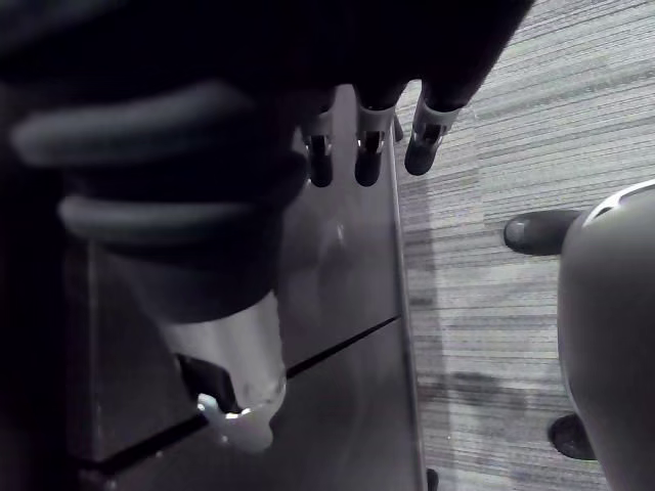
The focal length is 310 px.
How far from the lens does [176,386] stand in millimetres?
95

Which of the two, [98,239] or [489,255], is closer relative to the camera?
[98,239]

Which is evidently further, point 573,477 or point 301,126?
point 573,477

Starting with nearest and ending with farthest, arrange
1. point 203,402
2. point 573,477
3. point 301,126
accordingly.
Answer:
1. point 203,402
2. point 301,126
3. point 573,477

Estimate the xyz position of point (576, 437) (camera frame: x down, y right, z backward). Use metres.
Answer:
(0.268, 0.380, -0.452)

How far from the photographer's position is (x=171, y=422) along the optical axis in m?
0.092

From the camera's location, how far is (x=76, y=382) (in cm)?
7.3

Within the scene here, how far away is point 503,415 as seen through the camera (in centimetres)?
53.3

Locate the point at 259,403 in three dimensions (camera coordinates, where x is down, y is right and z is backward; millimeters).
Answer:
(35, -15, -74)

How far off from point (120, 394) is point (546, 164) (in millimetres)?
653

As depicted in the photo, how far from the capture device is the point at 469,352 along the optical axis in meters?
0.564

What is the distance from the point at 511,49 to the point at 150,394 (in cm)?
74.4

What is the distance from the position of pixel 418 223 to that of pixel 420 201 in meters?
0.046

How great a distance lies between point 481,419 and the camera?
0.548 metres

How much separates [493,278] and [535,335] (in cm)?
11.1

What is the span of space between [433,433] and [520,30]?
76.1cm

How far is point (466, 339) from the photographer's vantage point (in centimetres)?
56.7

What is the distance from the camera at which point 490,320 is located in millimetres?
551

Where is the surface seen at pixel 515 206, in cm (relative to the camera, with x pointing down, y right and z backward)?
(-8.9, 34.2, -54.4)

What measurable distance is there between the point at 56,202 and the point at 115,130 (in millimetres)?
36

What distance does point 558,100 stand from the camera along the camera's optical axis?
523mm

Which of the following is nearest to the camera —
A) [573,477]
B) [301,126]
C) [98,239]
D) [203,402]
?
[98,239]

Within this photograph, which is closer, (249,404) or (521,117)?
(249,404)
